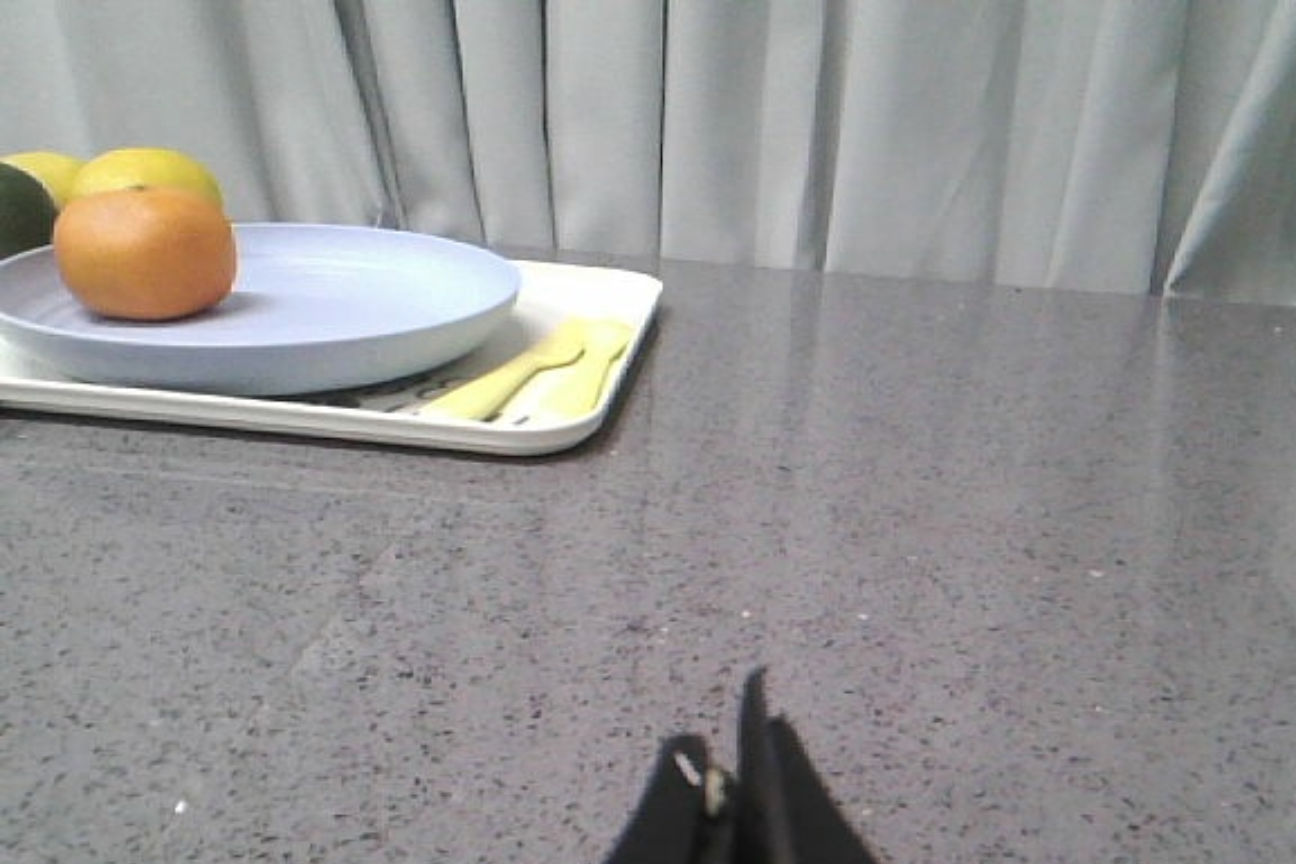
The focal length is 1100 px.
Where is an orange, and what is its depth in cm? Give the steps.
Position in the image: (142, 252)
Edge pixels: (145, 189), (145, 319)
Size in the image = 319 - 189 = 130 px
Physical size ≈ 5.7 cm
Depth = focal length × physical size / size in the image = 1100 × 5.7 / 130 = 48.2 cm
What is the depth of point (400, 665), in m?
0.289
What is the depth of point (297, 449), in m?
0.413
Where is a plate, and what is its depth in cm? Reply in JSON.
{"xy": [338, 304], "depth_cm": 57.0}
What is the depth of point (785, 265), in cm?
76.0
